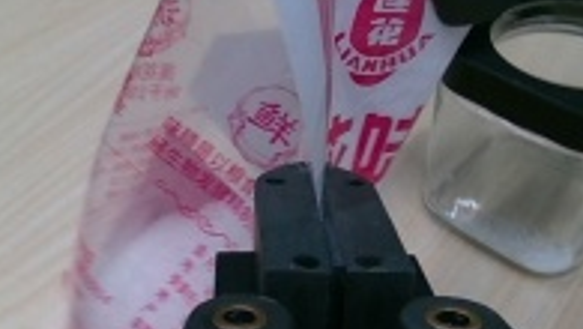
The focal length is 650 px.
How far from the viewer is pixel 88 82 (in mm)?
369

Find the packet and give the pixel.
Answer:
[186,163]

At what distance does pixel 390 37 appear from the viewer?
15.2 centimetres

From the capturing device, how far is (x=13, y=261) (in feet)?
0.892

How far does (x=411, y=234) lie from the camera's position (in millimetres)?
277

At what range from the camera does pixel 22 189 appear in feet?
1.002

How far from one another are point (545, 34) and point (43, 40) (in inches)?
11.67

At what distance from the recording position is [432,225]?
0.281 m

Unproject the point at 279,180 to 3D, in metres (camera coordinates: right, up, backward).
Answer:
(-0.002, -0.003, -0.113)

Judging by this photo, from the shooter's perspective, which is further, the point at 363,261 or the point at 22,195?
the point at 22,195

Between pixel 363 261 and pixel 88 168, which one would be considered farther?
pixel 88 168

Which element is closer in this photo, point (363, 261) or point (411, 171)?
point (363, 261)

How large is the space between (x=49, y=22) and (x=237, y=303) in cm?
39.0

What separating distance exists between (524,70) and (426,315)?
0.527ft

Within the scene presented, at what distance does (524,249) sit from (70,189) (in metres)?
0.204

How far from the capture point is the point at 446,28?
0.157m

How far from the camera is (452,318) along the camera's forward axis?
0.077m

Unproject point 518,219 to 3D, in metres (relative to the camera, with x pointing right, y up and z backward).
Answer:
(0.088, -0.022, -0.254)

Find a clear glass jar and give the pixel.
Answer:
(557, 133)
